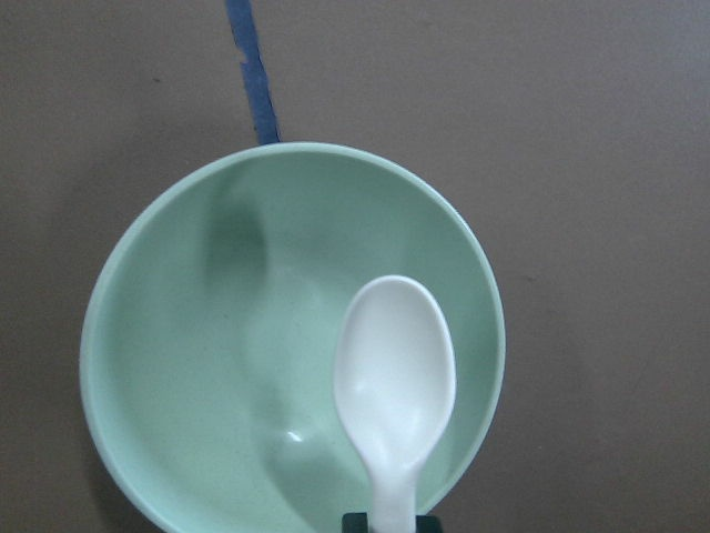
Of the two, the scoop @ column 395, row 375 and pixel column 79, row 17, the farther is pixel column 79, row 17.
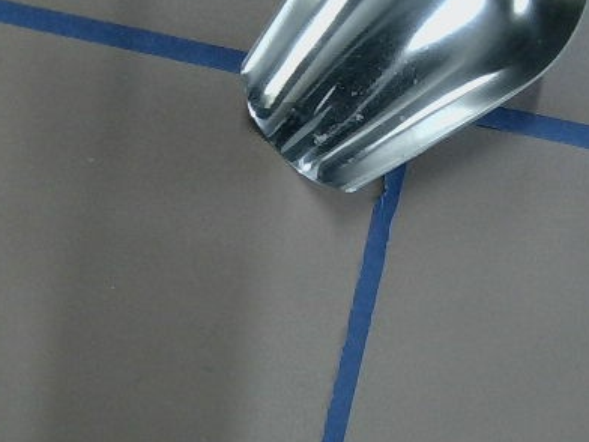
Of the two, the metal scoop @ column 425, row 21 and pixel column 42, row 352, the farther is pixel column 42, row 352.
